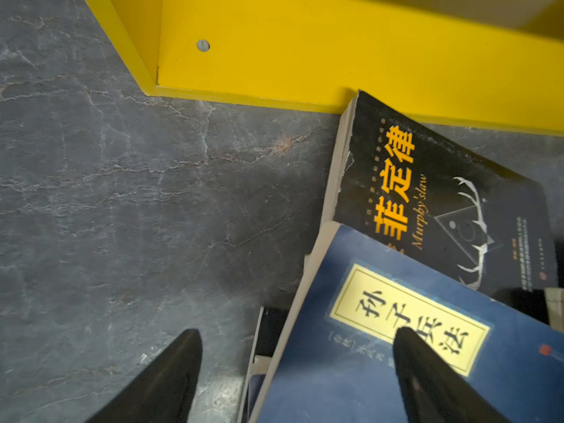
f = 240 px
Would you say the surface at x=50, y=103 is behind the surface at x=506, y=72, depth-wise, from the camera's view? Answer yes or no.
Answer: No.
Guess how far the surface at x=495, y=14 is from the lens.
Answer: Around 247 millimeters.
Which sits further from the lens, the surface at x=310, y=359 or the surface at x=19, y=121?
Answer: The surface at x=19, y=121.
Report the depth value at the surface at x=315, y=360.
Answer: Around 123 millimeters.
